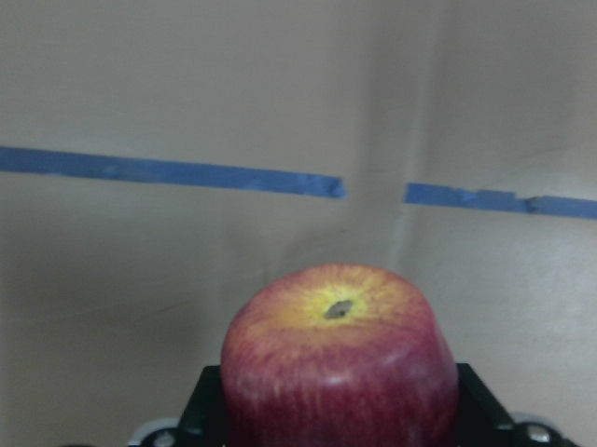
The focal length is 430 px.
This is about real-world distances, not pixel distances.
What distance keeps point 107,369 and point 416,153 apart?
17.4 cm

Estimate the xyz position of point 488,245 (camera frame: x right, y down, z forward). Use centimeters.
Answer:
(9.4, 1.0, 21.7)

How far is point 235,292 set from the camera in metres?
0.201

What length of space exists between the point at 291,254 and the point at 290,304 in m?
0.061

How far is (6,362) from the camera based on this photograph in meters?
0.189

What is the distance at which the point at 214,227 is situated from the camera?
19.4cm

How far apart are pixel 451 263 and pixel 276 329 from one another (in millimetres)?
119

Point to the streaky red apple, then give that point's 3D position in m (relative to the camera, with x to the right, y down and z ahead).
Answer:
(338, 372), at (0.010, 0.039, 0.114)

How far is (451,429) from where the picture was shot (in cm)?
13.2

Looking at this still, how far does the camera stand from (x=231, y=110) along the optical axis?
18.6cm

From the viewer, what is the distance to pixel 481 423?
0.119 meters

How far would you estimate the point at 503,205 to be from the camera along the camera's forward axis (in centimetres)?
21.5

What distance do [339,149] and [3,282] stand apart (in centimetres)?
15.6

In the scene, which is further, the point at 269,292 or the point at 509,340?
the point at 509,340

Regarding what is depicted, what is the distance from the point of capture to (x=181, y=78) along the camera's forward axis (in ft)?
0.592

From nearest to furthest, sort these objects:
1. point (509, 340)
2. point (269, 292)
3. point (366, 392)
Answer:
point (366, 392), point (269, 292), point (509, 340)

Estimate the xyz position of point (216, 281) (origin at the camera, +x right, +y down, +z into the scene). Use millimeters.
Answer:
(-39, 26, 198)

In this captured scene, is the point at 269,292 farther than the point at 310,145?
No
